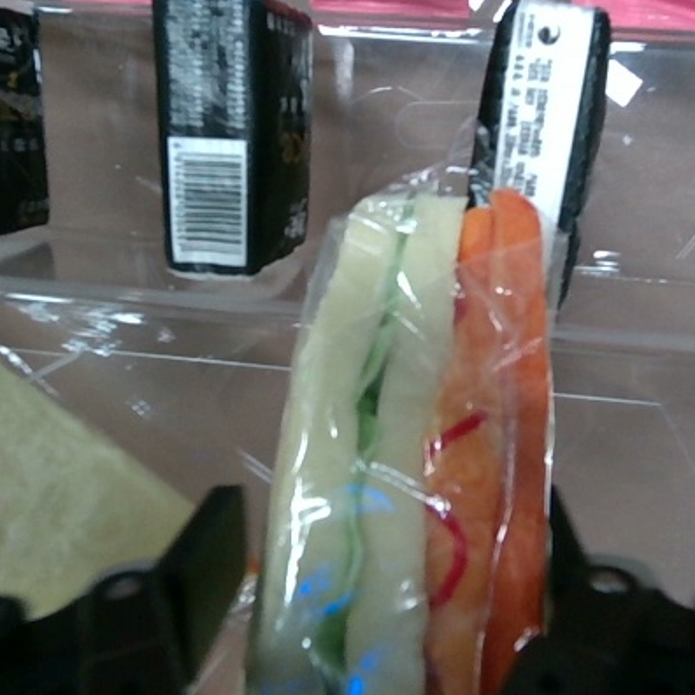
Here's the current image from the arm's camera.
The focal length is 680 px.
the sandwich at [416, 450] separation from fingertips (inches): 2
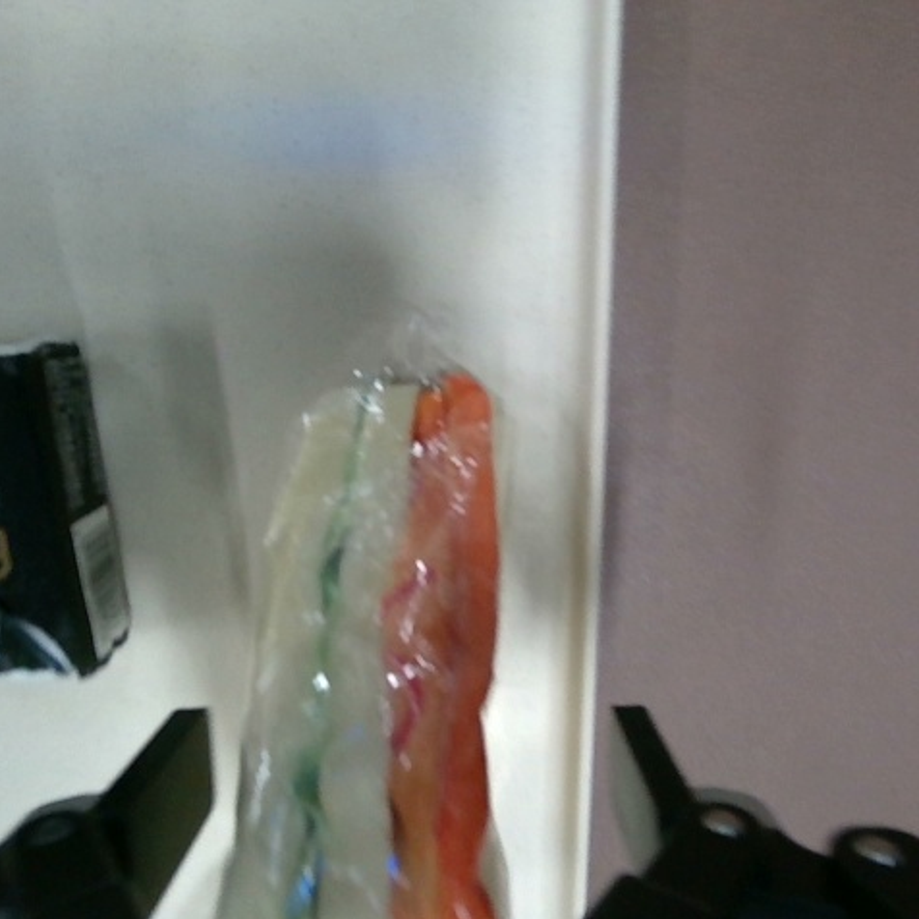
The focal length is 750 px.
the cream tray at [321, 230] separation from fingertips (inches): 4
